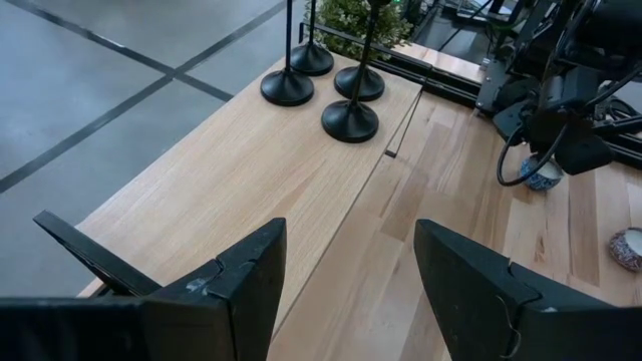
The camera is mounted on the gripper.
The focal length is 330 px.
Which one is farther, camera-wise: the surface at (17,269) or the surface at (432,93)?
the surface at (17,269)
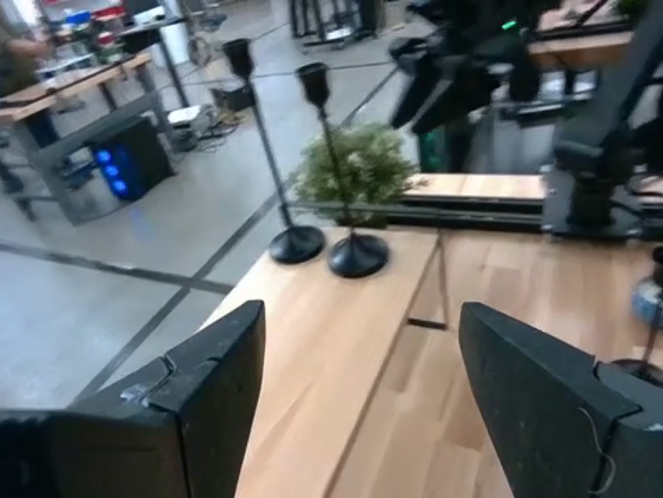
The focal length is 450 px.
Which one is farther, camera-wise: the surface at (336,111) or the surface at (32,42)?
the surface at (336,111)
